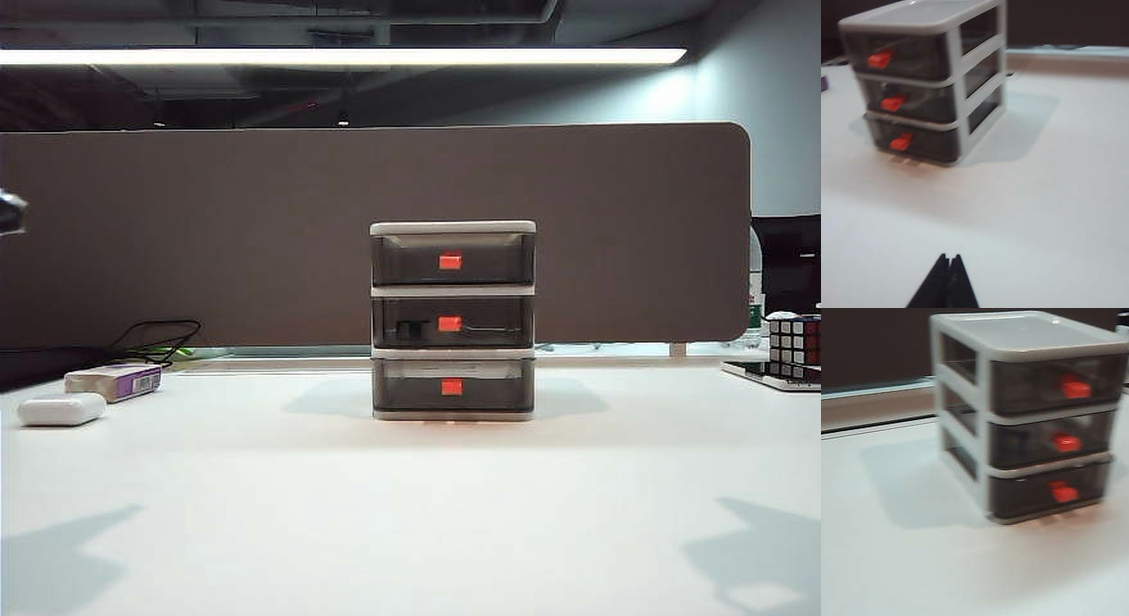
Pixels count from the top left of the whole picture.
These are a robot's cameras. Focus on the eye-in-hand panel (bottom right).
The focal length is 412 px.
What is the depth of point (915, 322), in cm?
67.4
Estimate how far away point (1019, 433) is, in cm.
34.6
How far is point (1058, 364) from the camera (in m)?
0.329
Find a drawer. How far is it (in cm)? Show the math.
Position in the image: (1031, 388)
Edge pixels: (1058, 360), (1061, 407)
Apparent span = √((1061 - 1058)² + (407 - 360)²) = 47 px
Physical span ≈ 3.8 cm
Distance from the camera = focal length × physical span / apparent span = 412 × 3.8 / 47 = 33.3 cm
